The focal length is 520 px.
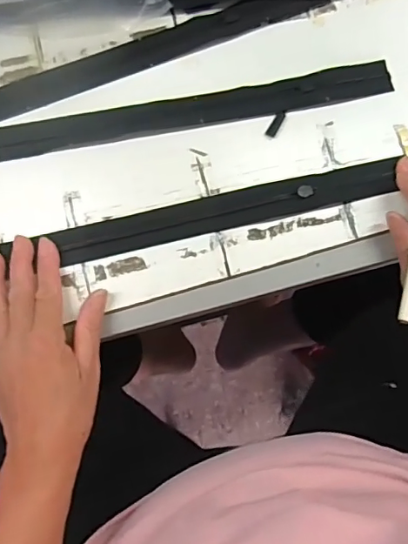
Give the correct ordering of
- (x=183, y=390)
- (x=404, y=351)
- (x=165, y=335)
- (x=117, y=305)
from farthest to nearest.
(x=183, y=390) → (x=165, y=335) → (x=404, y=351) → (x=117, y=305)

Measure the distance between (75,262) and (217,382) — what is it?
761 millimetres

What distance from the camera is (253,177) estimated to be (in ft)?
1.45

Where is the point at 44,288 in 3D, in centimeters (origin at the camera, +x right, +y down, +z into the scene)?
(-12.3, 1.2, 40.6)

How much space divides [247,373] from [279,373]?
69 mm

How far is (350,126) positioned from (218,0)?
0.17 metres

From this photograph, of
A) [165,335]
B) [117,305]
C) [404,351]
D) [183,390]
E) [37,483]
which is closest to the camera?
[37,483]

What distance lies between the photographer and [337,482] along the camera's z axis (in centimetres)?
36.7

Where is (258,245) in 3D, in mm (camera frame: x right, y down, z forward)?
(46, -23, 438)

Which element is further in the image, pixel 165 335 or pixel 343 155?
pixel 165 335

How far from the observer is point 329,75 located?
1.491ft

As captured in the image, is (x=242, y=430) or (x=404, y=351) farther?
(x=242, y=430)

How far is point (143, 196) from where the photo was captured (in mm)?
438

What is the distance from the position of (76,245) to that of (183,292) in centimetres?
9.5

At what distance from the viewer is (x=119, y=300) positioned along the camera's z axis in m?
0.43

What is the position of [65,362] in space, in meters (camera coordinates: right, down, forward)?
(-0.100, 0.065, 0.385)

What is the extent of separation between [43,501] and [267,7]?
439 mm

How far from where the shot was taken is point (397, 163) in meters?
0.45

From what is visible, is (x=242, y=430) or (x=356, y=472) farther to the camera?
(x=242, y=430)

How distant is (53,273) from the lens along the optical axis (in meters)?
0.41

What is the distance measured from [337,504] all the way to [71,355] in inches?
7.98

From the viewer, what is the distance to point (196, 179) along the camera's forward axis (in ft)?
1.45

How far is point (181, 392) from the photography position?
1132 millimetres
